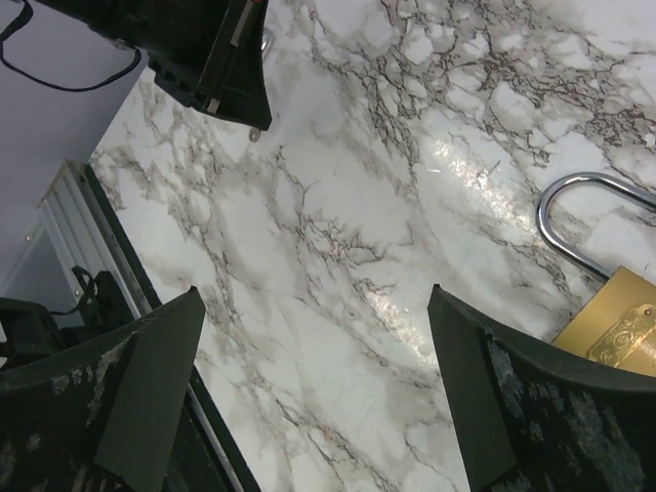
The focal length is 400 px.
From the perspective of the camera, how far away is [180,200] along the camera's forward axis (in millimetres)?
443

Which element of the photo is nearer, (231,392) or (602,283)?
(602,283)

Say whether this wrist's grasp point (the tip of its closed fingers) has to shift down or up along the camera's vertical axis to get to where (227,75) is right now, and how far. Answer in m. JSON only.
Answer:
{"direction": "up", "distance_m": 0.134}

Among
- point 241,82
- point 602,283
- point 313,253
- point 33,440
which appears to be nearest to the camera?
point 33,440

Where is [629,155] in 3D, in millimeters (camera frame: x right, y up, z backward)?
(183, 57, -243)

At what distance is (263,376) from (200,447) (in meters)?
0.113

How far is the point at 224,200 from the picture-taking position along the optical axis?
0.409 meters

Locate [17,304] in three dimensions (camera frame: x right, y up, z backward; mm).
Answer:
(-287, -52, -365)

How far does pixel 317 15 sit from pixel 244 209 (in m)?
0.193

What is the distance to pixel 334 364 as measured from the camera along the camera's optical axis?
331mm

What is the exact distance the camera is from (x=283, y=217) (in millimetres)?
370

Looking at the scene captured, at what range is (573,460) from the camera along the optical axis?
2.52 inches

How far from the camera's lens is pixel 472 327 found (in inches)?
4.15

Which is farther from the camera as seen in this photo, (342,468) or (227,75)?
(342,468)

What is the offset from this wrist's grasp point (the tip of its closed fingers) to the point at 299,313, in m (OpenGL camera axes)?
(-0.021, -0.037, -0.203)

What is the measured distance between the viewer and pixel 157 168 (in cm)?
46.8

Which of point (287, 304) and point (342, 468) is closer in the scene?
point (342, 468)

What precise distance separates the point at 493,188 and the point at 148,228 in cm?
37.7

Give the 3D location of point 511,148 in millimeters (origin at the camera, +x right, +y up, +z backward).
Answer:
(126, 69, -277)

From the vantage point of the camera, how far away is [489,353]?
9.4cm

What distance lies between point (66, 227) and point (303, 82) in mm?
412

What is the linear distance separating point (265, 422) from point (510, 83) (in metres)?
0.340

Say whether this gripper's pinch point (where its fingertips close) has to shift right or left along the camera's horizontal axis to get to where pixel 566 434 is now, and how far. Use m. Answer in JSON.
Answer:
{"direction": "right", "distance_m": 0.044}

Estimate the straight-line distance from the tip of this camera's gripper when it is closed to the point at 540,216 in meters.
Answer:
0.185

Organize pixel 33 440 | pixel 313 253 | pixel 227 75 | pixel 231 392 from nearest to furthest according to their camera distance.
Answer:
1. pixel 33 440
2. pixel 227 75
3. pixel 313 253
4. pixel 231 392

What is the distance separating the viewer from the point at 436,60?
1.016ft

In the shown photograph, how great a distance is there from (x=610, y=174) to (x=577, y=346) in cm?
10.8
